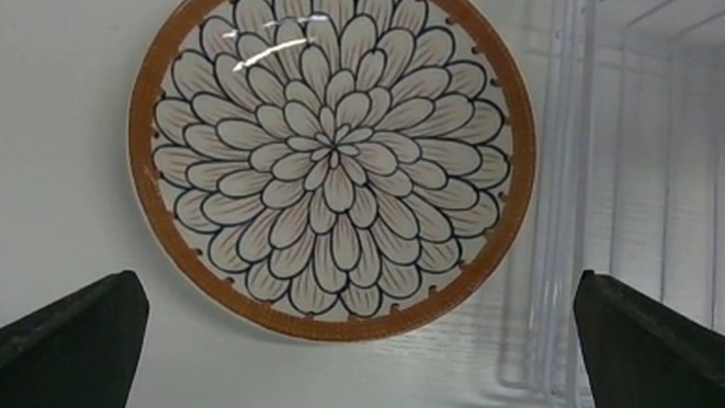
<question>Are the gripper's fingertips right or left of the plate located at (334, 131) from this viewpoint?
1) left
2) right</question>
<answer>2)</answer>
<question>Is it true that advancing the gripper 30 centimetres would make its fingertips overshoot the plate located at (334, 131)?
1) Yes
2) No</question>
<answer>1)</answer>
